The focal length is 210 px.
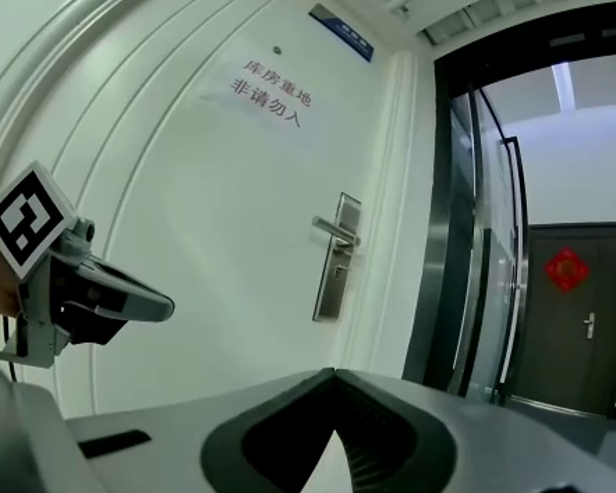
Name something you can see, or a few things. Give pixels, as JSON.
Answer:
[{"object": "red ornament", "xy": [566, 269]}]

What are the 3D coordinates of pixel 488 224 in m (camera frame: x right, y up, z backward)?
(0.652, 0.098, -0.612)

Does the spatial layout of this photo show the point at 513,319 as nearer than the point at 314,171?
No

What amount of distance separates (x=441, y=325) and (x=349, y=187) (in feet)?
1.745

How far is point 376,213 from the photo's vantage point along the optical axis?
0.571m

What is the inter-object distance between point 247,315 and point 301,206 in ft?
0.869

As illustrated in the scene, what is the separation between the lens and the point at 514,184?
41.14 inches

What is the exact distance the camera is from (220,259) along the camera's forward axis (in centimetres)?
39.0

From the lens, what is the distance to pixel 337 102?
56.8 cm

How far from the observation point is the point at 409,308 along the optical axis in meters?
0.609

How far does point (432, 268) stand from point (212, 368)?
69.4 centimetres

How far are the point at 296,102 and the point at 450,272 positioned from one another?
0.706m

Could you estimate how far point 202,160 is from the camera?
38.4cm

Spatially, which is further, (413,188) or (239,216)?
(413,188)

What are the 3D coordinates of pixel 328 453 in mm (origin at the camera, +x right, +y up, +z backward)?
(41, -591, -436)

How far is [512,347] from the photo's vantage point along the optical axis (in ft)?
2.687

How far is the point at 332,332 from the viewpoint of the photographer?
498mm

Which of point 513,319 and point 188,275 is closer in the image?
point 188,275
